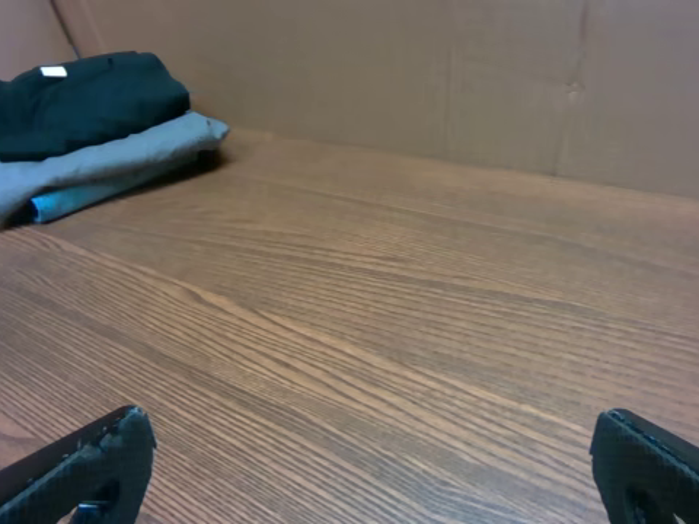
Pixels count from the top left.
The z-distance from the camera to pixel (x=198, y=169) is 0.667 meters.
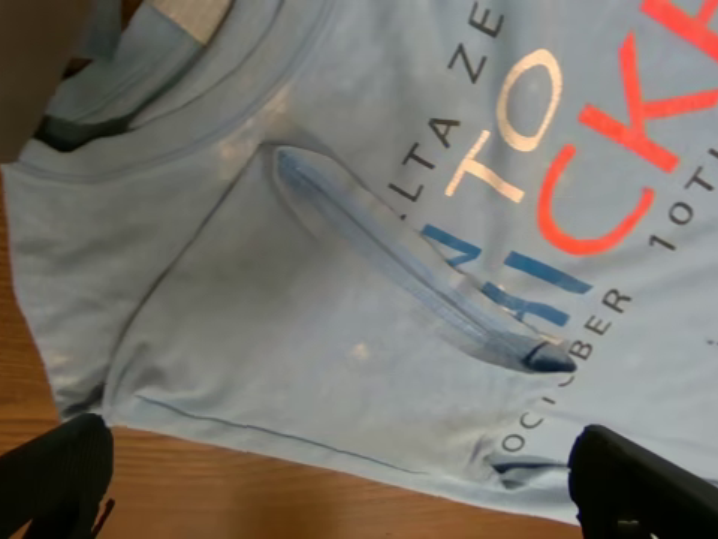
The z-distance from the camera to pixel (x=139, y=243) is 0.217 meters.
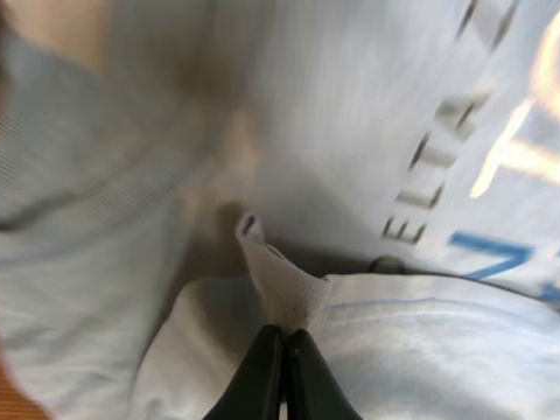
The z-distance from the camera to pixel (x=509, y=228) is 0.137 meters.
